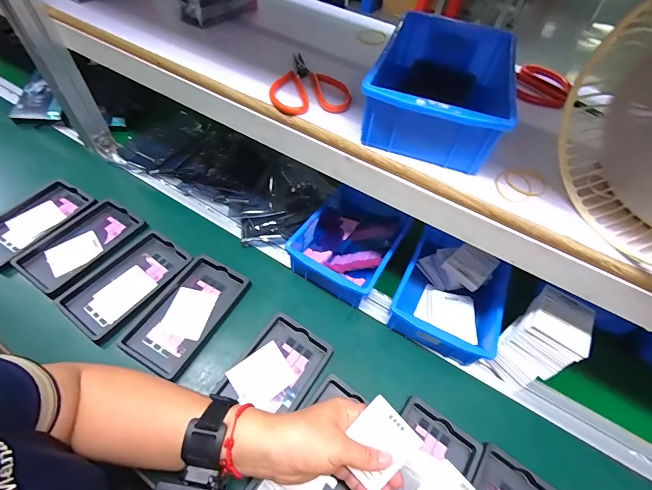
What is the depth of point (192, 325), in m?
0.449
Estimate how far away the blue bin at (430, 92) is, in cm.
35.7
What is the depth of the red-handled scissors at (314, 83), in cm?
39.0
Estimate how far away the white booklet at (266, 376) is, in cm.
41.3
